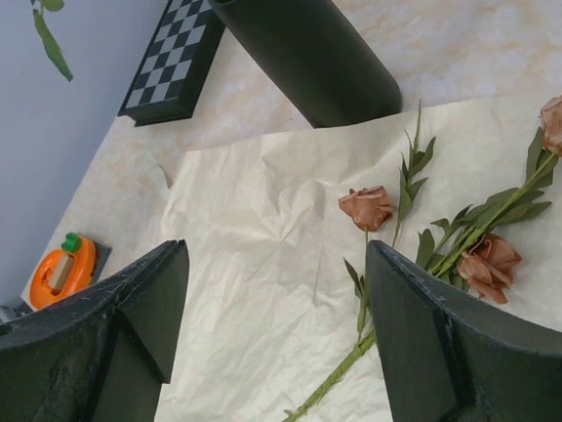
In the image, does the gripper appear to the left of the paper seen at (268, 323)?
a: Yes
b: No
b
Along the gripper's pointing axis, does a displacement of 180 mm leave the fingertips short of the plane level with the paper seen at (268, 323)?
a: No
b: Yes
a
